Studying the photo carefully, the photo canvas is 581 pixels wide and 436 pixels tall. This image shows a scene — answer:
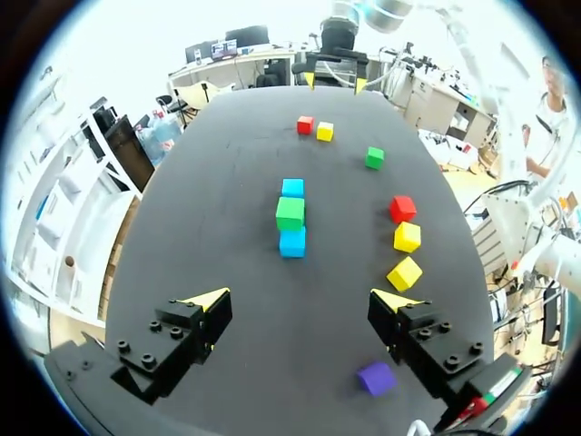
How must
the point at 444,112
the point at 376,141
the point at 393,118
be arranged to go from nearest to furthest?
the point at 376,141, the point at 393,118, the point at 444,112

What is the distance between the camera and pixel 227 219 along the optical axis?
281 mm

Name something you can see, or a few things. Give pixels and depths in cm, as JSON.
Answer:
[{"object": "green cube", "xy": [290, 212], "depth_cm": 21.6}]

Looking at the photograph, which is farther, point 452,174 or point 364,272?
point 452,174

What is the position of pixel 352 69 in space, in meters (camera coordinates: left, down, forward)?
(-0.759, -2.177, 2.004)

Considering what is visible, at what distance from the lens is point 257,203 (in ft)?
0.98

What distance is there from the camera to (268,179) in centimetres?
32.6

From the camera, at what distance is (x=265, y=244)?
10.20 inches

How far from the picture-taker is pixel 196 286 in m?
0.22

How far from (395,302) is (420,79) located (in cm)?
220.5

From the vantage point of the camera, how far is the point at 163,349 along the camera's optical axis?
0.04m

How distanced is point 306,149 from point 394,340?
370 mm

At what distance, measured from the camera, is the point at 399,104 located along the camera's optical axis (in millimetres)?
1994

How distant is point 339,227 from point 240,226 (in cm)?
14.6

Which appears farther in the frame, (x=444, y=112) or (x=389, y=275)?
(x=444, y=112)

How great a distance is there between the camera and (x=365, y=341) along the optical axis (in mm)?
188

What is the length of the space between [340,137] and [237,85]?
2.93m

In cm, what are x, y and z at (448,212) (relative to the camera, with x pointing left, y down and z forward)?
(-29.1, -2.0, 29.2)
